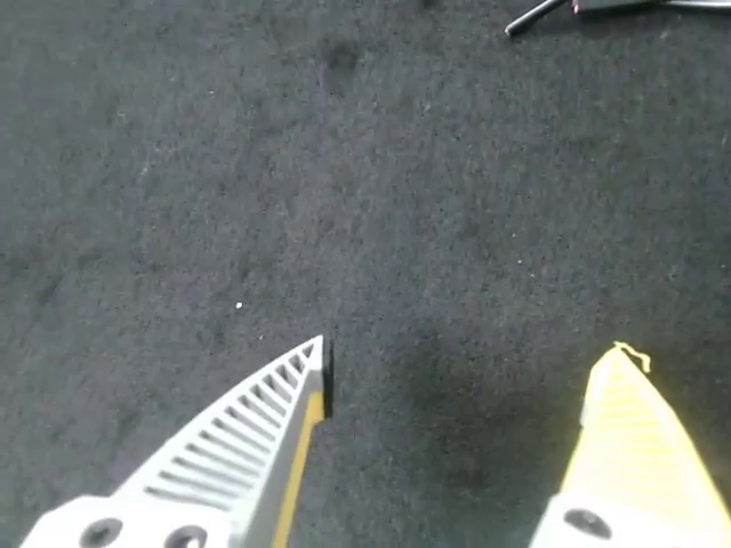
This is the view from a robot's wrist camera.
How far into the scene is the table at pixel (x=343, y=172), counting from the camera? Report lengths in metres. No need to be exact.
0.16 m
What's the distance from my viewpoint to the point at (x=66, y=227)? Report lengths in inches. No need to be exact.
7 in
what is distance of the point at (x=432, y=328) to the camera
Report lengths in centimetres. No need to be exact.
15 cm
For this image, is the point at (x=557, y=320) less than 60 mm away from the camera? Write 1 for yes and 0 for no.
0
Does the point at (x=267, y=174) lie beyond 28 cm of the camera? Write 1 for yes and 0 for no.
0
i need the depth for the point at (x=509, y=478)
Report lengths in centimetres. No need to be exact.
13 cm
